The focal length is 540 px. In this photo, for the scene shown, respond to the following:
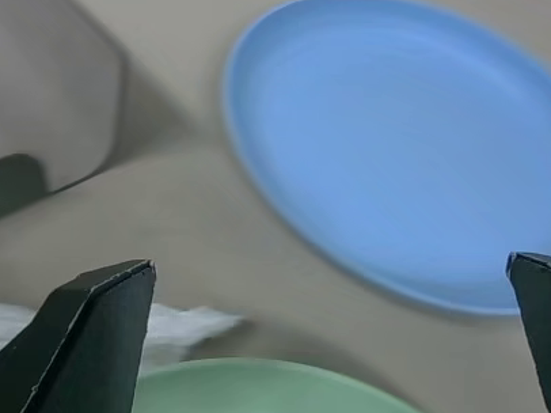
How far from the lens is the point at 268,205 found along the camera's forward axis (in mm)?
221

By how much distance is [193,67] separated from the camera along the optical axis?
24.9 centimetres

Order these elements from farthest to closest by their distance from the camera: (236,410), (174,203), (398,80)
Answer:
(398,80), (174,203), (236,410)

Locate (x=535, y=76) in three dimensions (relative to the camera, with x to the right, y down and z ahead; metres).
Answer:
(0.143, -0.071, 0.295)

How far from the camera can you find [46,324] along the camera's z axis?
0.07 metres

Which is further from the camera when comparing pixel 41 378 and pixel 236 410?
pixel 236 410

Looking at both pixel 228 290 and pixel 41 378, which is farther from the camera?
pixel 228 290

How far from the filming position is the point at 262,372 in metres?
0.16

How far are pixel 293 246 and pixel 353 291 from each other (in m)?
0.03

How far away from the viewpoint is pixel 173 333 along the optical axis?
0.18 metres

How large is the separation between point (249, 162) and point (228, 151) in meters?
0.01

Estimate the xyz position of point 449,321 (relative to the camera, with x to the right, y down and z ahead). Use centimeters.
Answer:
(6.7, 4.4, 20.5)

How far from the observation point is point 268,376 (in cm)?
16.4

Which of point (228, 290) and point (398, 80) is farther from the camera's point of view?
point (398, 80)

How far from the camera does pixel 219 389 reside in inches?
6.30

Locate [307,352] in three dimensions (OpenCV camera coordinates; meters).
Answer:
(0.011, 0.051, 0.186)

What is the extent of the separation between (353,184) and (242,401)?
0.11 metres

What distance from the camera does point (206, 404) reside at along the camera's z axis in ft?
0.52

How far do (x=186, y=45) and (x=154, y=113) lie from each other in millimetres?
46

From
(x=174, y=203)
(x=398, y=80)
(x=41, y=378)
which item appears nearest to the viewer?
(x=41, y=378)

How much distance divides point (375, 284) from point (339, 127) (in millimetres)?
81

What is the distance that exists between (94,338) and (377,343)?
138 millimetres

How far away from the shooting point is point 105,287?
8.3 centimetres
